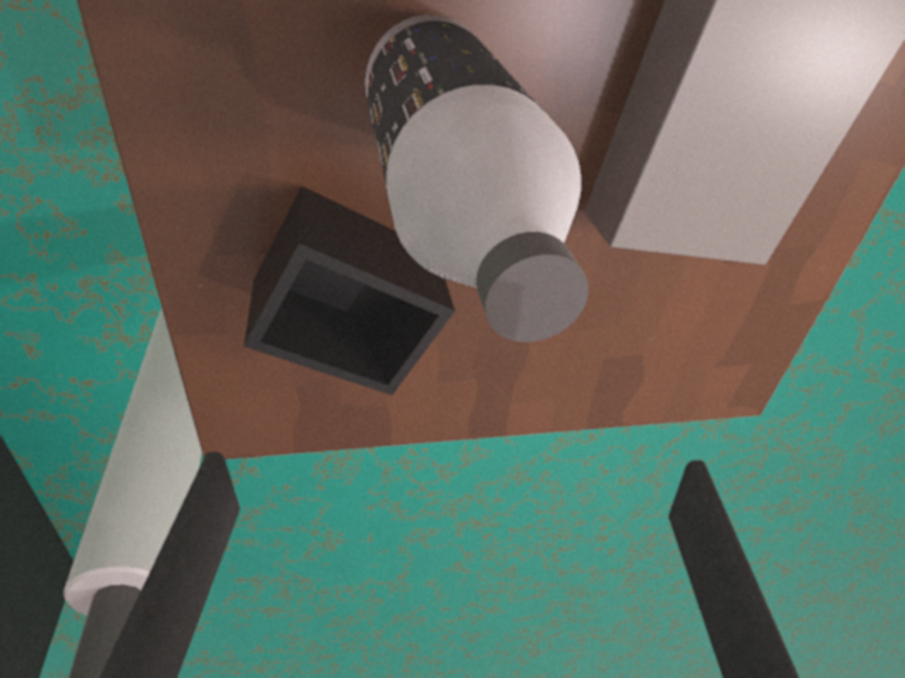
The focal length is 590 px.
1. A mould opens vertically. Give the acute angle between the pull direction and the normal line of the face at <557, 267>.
0 degrees
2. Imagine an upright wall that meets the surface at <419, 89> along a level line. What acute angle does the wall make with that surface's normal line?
90 degrees
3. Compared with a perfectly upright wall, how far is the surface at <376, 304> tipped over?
90 degrees
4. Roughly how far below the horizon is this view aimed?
50 degrees
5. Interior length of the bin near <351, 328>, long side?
0.082 metres
